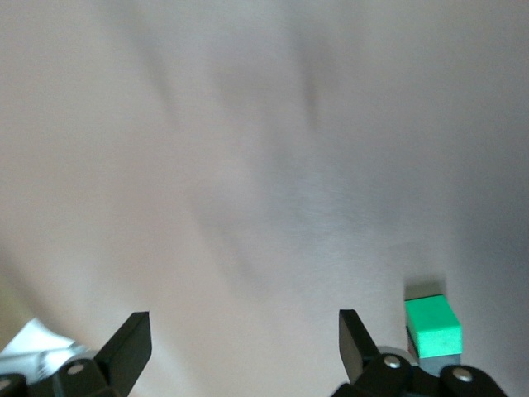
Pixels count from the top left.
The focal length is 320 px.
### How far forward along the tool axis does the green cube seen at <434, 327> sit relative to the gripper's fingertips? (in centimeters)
8.9

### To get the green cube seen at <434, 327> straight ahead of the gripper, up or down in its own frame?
down

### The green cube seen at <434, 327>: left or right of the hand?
right

